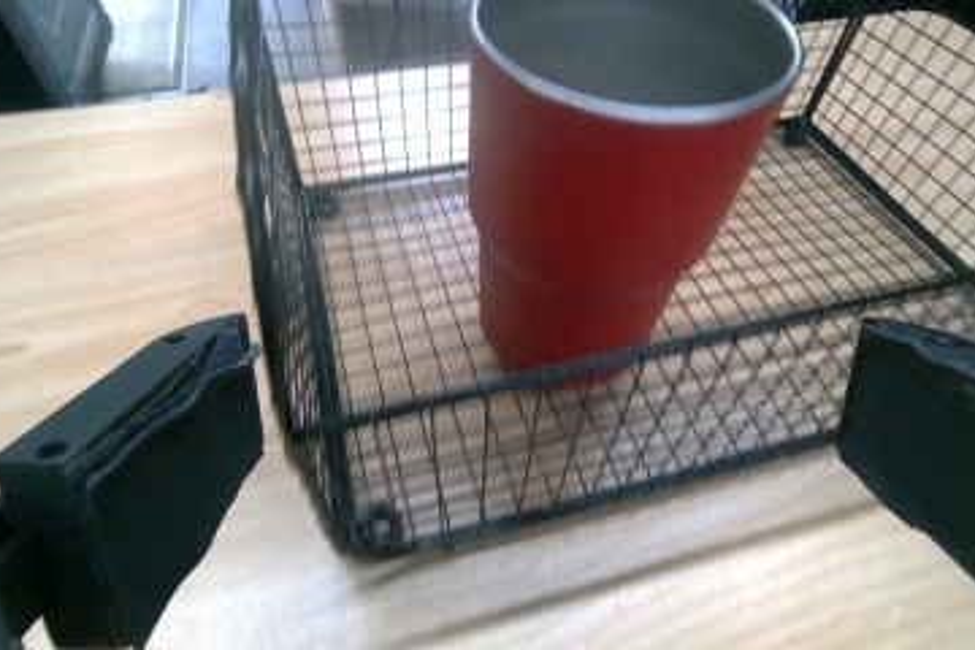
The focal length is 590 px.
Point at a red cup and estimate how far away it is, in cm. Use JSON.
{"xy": [629, 88], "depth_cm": 20.1}
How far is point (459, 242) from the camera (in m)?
0.301
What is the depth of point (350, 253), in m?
0.294
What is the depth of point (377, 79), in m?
0.404
